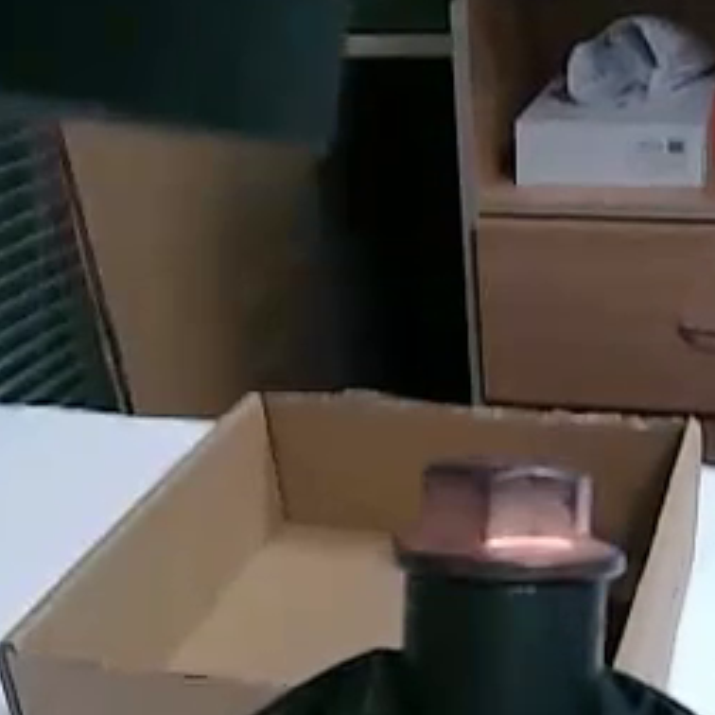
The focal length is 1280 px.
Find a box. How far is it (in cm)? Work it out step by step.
Location: (648, 143)
Edges: (517, 131), (710, 131)
Size in the image = 710 - 517 = 193 px
True size ~ 16.4 cm
Depth = focal length * true size / size in the image = 1280 * 16.4 / 193 = 108.8 cm
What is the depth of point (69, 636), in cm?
32.0
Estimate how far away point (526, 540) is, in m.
0.125
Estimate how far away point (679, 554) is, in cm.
36.1
